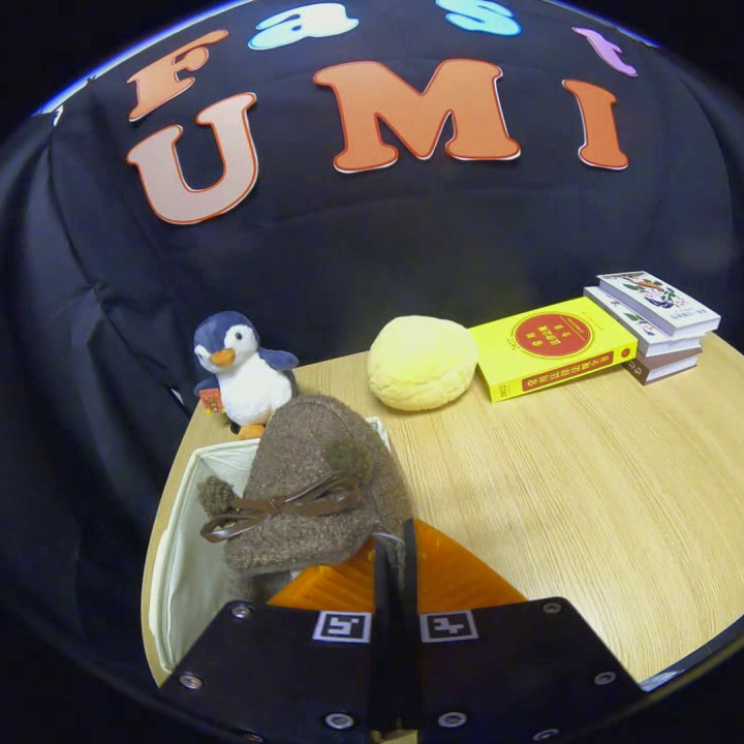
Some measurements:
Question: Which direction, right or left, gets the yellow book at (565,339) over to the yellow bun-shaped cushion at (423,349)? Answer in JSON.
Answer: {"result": "left"}

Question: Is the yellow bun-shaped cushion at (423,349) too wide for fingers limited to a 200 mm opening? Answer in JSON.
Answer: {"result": false}

